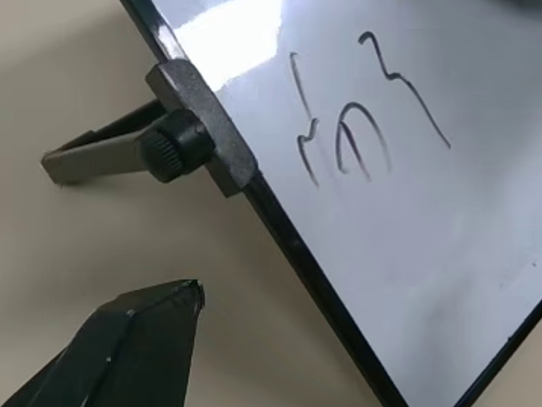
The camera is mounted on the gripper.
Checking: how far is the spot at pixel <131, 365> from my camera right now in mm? 74
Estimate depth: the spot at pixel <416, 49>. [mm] 167
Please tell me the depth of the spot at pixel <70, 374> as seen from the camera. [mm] 69
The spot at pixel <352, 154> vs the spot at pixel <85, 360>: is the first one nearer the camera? no
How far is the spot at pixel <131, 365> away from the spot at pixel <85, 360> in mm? 6
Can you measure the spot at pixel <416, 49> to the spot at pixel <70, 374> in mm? 132
